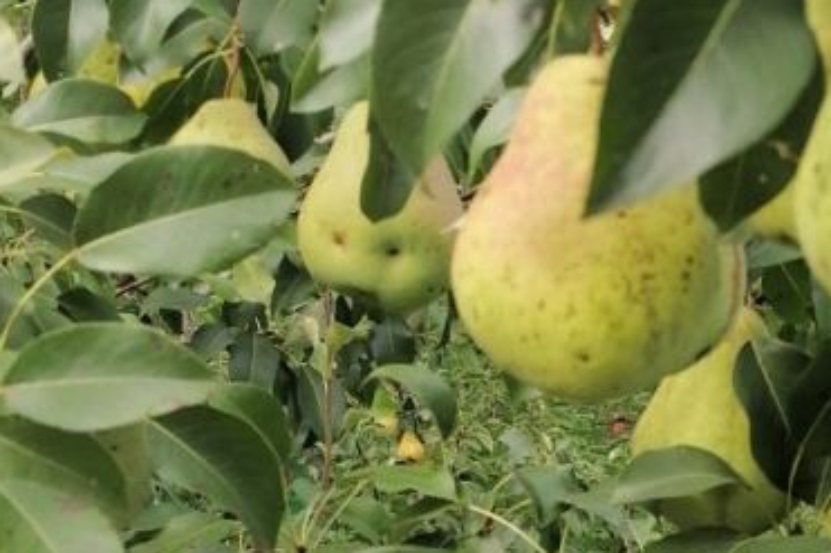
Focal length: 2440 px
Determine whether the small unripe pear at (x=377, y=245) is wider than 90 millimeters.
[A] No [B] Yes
A
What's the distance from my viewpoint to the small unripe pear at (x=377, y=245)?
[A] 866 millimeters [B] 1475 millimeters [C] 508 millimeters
A
